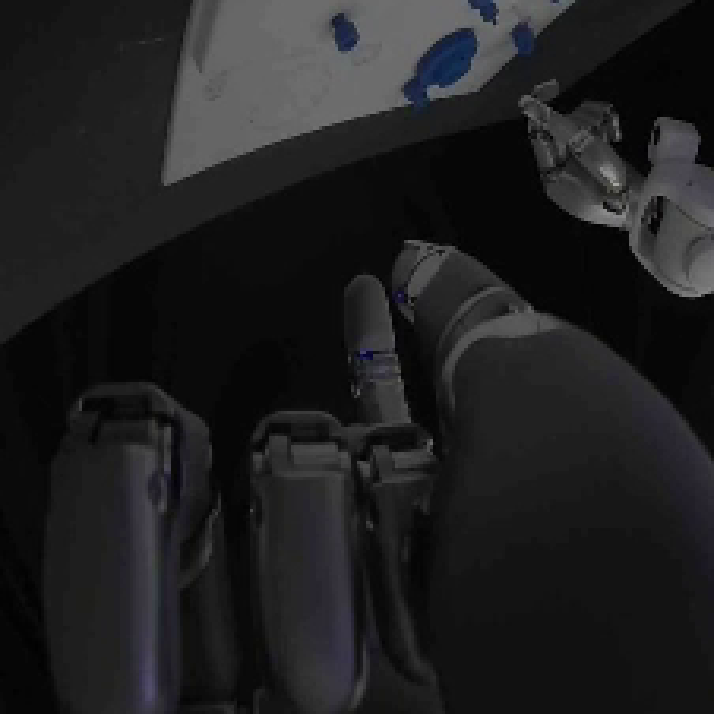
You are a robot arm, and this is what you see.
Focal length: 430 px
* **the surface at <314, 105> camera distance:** 32.2cm.
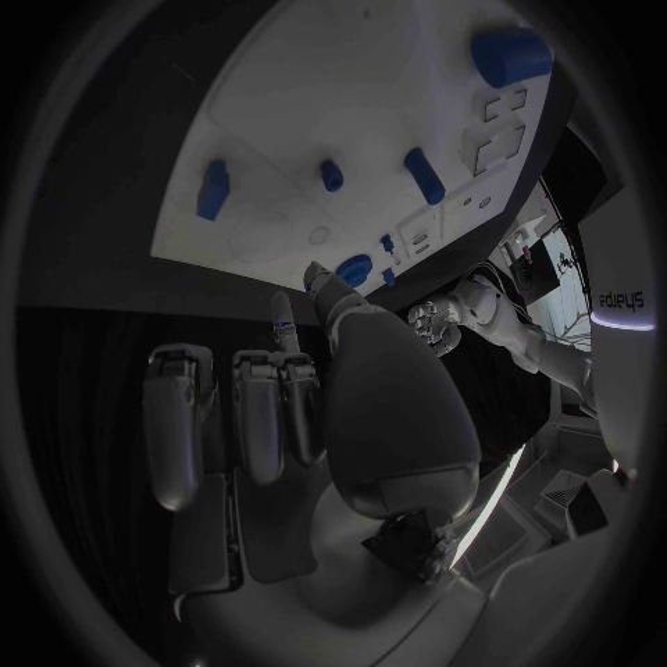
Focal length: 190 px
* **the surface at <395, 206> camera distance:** 18.7cm.
